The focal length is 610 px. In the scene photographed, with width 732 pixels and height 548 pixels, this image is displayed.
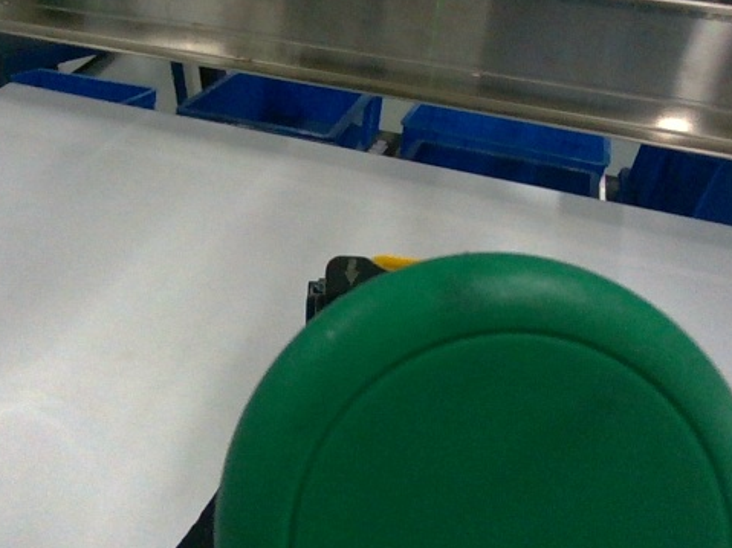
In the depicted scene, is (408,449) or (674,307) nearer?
(408,449)

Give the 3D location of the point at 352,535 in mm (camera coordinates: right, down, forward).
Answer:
(-2, 29, 67)

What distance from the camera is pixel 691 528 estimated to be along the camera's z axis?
0.066 m

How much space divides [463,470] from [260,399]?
0.080 ft

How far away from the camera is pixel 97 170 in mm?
547

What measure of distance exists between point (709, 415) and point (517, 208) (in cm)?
47.7

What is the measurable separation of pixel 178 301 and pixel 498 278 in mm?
395

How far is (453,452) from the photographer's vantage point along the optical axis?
0.068 metres

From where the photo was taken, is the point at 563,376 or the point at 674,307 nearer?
the point at 563,376

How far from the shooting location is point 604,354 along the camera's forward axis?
2.59 inches

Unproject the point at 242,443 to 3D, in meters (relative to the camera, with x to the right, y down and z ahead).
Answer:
(-0.014, 0.020, 0.070)

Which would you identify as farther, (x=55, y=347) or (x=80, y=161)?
(x=80, y=161)

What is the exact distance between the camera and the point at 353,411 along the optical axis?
0.220 ft

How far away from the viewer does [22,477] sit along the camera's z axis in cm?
33.4

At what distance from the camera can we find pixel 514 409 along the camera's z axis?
0.067 m

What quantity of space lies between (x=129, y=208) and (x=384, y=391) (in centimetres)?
49.3

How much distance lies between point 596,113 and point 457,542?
47.2 centimetres

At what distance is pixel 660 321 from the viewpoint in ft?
0.229

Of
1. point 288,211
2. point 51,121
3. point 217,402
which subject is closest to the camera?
point 217,402

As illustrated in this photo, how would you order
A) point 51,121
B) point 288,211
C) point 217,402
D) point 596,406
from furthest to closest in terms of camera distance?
point 51,121 > point 288,211 > point 217,402 > point 596,406

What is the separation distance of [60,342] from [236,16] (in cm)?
30.6

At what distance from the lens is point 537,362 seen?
0.218 feet

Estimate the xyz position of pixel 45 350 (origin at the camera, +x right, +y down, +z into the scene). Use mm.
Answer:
(-217, 52, 398)
